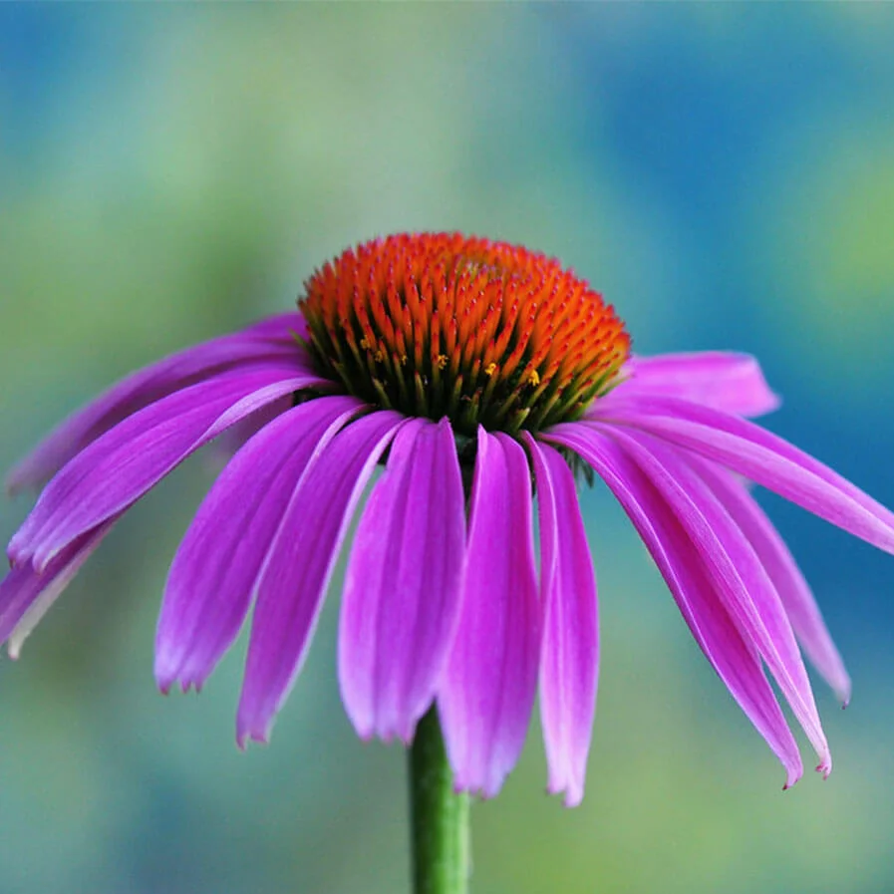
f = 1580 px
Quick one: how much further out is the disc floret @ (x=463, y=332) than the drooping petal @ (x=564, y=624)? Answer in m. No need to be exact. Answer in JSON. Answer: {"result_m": 0.02}
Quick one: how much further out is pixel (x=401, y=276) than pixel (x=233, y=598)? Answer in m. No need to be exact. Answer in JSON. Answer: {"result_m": 0.03}
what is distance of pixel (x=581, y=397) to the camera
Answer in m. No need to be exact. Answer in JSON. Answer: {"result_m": 0.17}
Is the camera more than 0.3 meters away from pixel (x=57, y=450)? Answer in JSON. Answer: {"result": false}
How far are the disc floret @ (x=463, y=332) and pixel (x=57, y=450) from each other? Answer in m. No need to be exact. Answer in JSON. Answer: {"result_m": 0.05}
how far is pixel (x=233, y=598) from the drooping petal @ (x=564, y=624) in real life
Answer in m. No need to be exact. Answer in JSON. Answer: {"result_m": 0.03}
